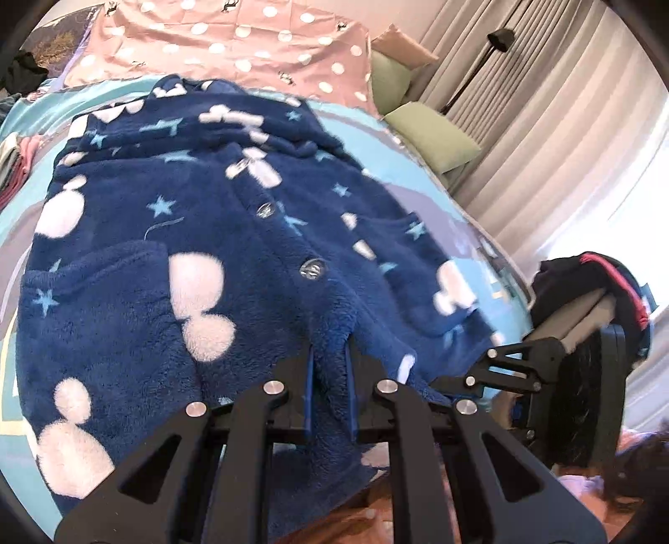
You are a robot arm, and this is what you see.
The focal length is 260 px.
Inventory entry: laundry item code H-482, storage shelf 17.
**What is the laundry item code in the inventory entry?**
The laundry item code is H-482.

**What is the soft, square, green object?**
A pillow

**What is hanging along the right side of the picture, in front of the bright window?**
A curtain

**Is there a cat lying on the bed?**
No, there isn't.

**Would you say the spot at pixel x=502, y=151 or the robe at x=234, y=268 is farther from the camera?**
The spot at pixel x=502, y=151.

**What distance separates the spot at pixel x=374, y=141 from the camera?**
55.3 cm.

